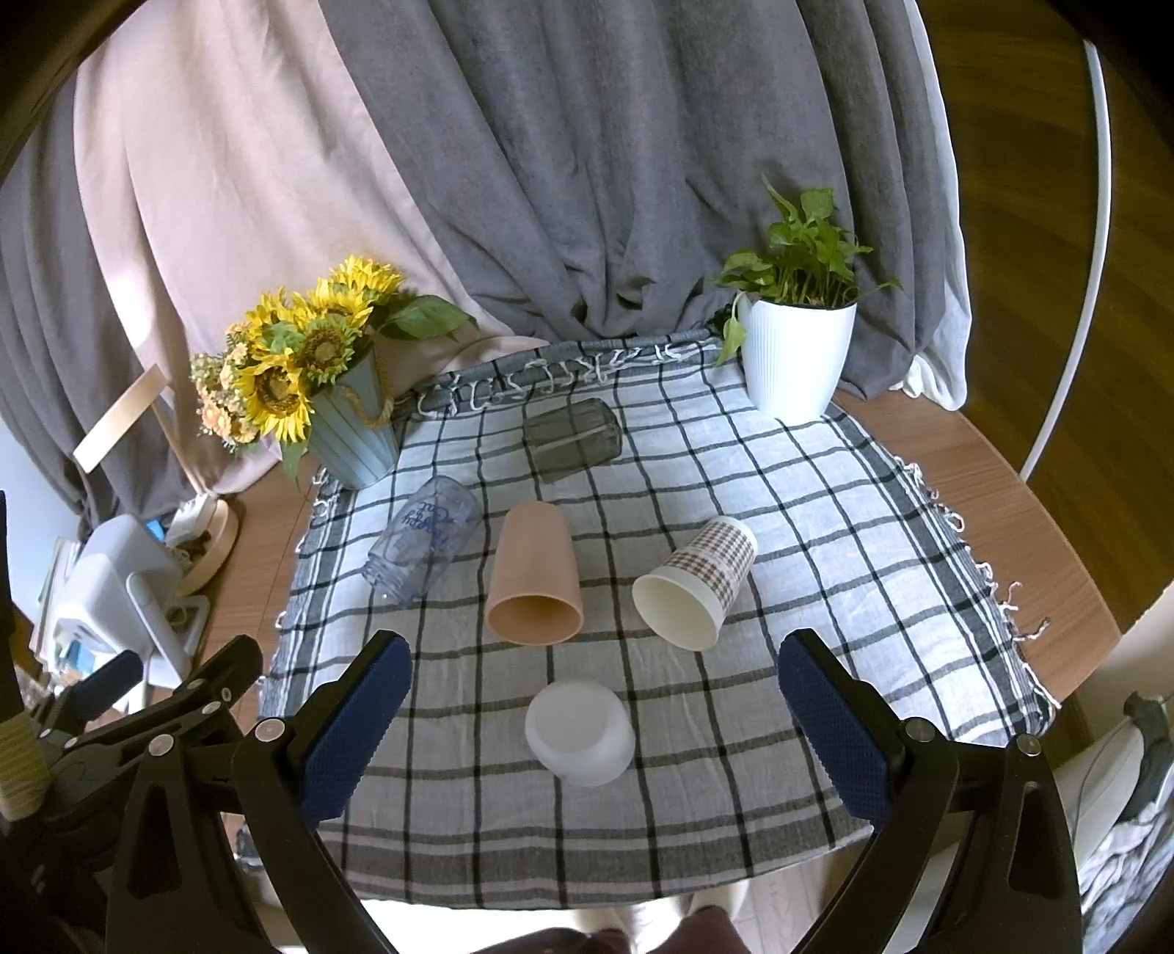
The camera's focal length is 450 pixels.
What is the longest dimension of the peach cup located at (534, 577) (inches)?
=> around 4.7 inches
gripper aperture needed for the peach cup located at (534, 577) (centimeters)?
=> around 6.6 centimeters
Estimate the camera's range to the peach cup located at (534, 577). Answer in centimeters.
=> around 32.1 centimeters
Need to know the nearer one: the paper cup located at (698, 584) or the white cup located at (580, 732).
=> the white cup
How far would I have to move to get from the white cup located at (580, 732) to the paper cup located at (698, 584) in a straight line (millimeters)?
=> around 124 millimeters
